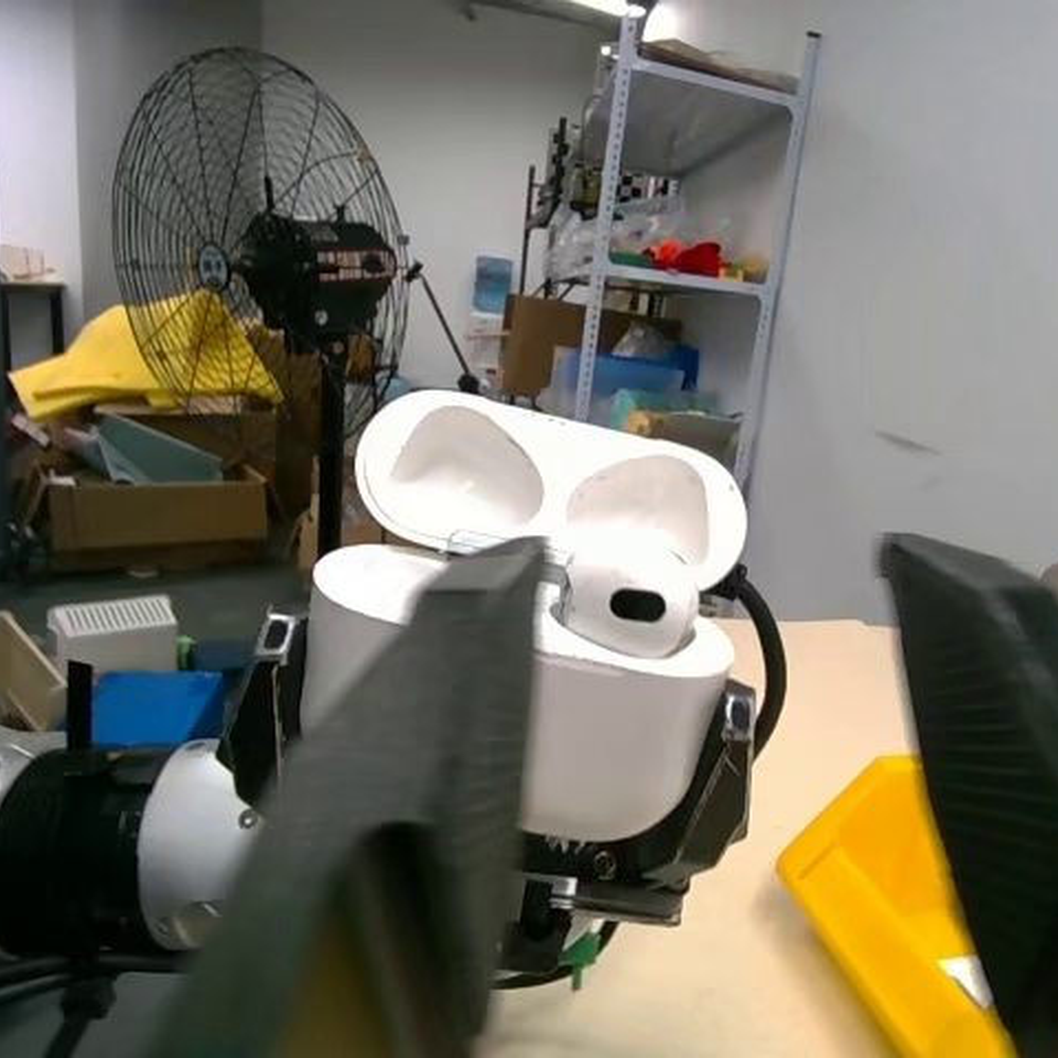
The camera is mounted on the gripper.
Query: how far apart the earbuds near (627, 609) and the case near (629, 739)
Result: about 23 mm
Query: 10 mm wide hole, the earbuds near (627, 609) pass or not
Answer yes or no.
Result: no
